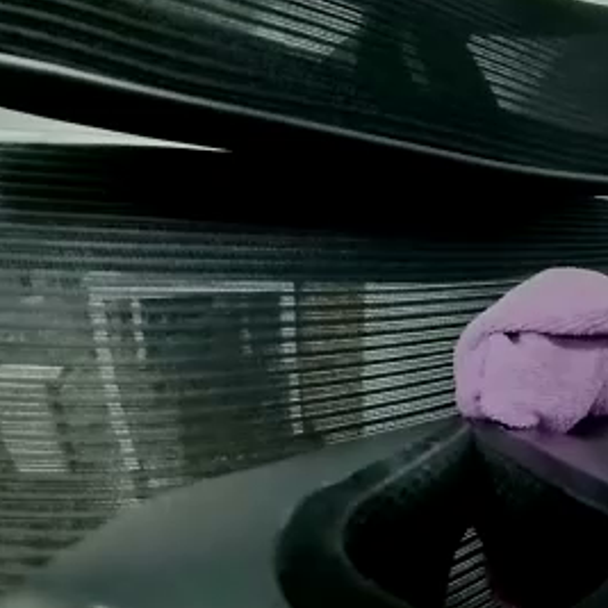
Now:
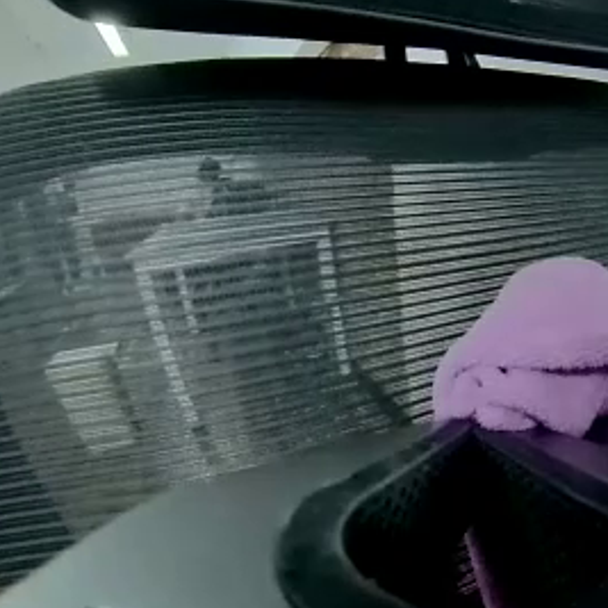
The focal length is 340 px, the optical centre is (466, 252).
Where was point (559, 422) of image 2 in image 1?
moved
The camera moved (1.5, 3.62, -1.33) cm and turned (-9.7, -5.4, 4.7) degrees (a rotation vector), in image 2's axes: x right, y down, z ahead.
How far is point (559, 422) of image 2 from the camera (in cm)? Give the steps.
In image 1: it moved, so can't triangulate
Depth by eye ≈ 9.8 cm
